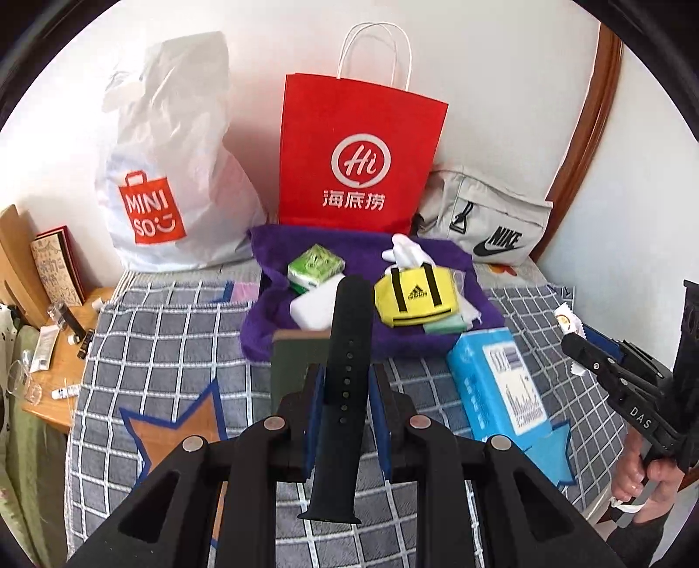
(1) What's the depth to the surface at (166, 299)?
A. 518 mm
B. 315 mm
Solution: B
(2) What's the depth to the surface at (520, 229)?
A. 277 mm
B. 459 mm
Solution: B
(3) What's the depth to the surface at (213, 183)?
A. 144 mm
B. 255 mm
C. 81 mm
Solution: B
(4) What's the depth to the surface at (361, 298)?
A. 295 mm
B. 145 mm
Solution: B
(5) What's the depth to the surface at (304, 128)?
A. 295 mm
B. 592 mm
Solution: A
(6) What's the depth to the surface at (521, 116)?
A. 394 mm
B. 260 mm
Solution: A
